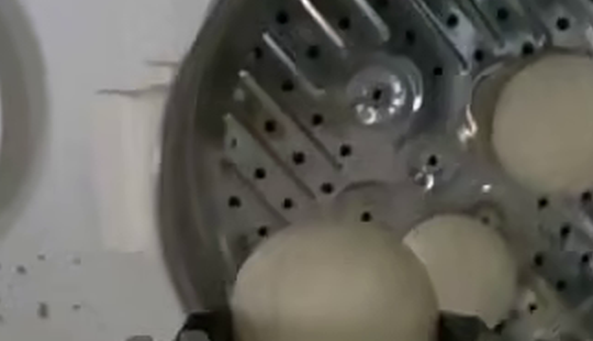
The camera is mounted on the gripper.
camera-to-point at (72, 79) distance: 18.9 inches
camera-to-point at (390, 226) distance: 14.5 inches
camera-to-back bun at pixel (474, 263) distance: 13.3 inches
